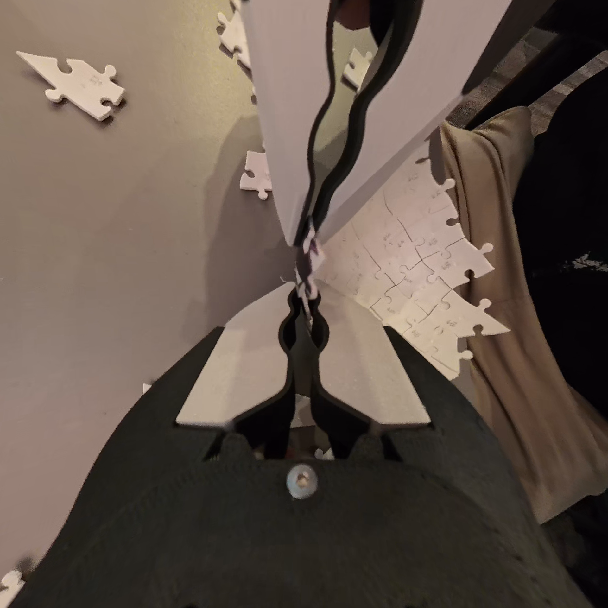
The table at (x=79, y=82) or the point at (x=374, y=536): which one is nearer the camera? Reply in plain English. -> The point at (x=374, y=536).
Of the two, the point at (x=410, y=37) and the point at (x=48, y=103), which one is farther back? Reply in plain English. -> The point at (x=48, y=103), it's more distant.
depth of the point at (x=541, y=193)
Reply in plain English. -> The camera is 25.5 cm from the point at (x=541, y=193).
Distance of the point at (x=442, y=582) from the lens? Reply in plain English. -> Maybe 3.8 cm.
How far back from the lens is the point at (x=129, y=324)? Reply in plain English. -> 13.1 cm from the camera.
